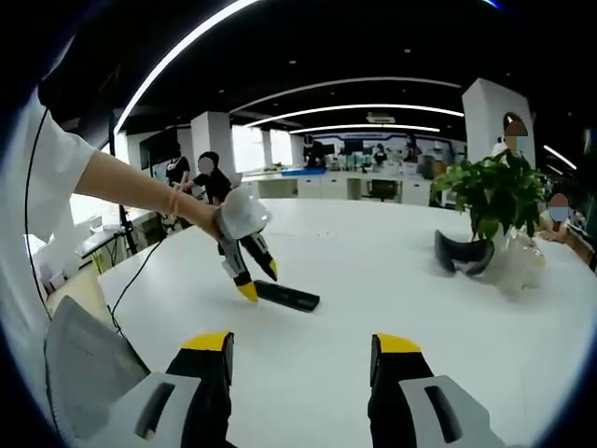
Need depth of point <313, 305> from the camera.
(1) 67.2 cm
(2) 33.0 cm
(2) 33.0 cm

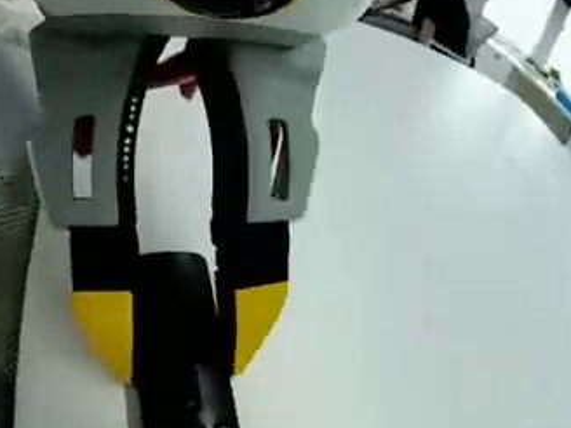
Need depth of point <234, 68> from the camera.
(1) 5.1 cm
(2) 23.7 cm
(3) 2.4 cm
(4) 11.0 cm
(4) 11.0 cm

